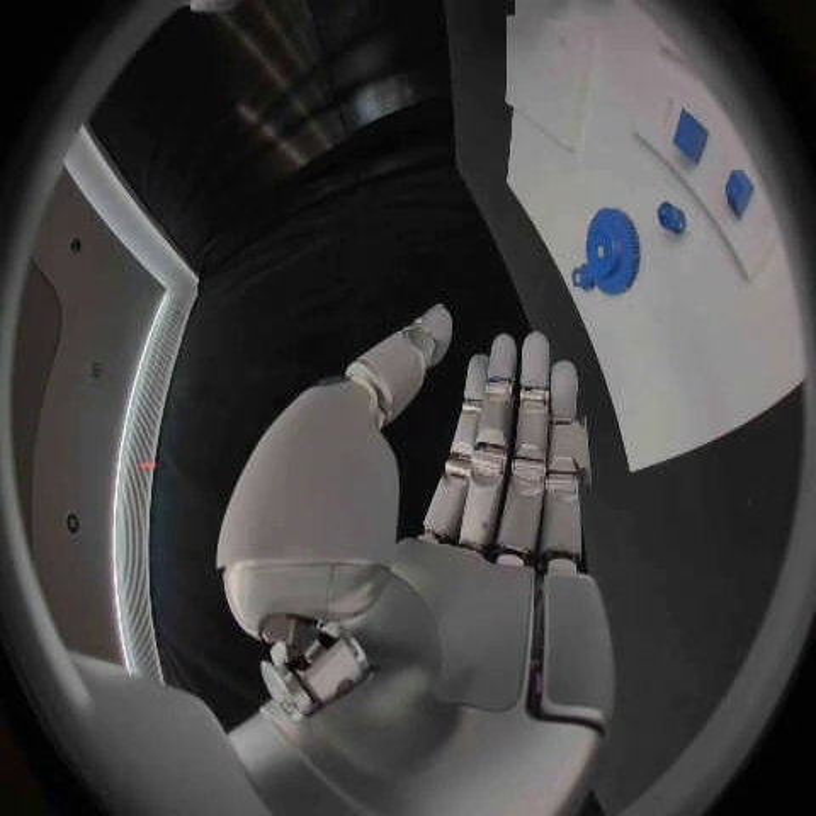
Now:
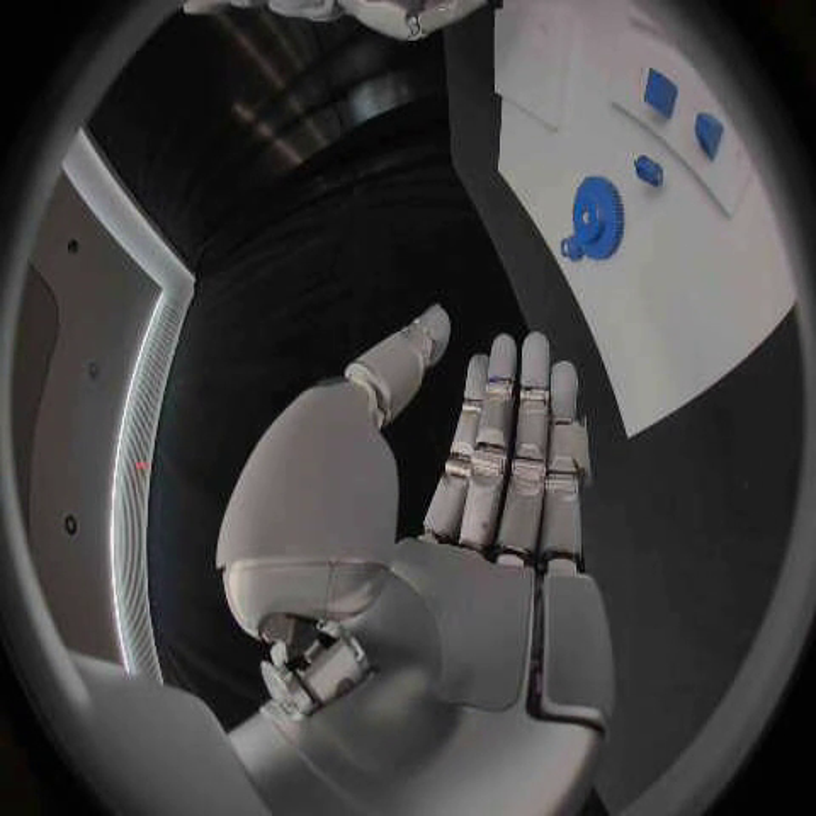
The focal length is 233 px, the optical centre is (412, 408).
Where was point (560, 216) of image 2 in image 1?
[572, 244]
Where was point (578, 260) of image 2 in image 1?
[590, 291]
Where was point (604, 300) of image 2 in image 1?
[614, 333]
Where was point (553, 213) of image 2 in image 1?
[565, 239]
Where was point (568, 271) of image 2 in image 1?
[578, 298]
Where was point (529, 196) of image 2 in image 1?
[540, 215]
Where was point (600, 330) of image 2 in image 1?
[609, 363]
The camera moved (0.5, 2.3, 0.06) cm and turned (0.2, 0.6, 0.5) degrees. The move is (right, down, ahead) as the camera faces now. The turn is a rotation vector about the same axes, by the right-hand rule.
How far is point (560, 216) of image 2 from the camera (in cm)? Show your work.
Match in image 1: (572, 244)
Lens distortion: too large to triangulate
Depth: about 17.9 cm
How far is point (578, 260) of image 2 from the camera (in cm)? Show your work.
Match in image 1: (590, 291)
Lens distortion: too large to triangulate
Depth: about 17.2 cm
